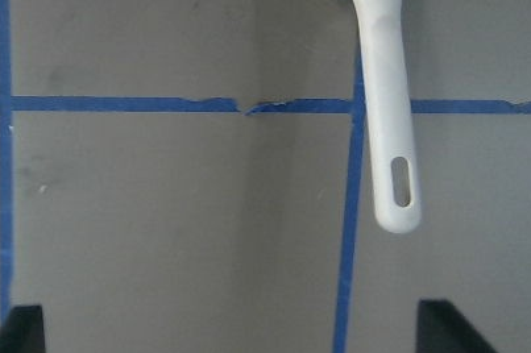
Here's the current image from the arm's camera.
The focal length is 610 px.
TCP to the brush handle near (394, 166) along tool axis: 202 millimetres
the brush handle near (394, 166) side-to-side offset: 112 millimetres right
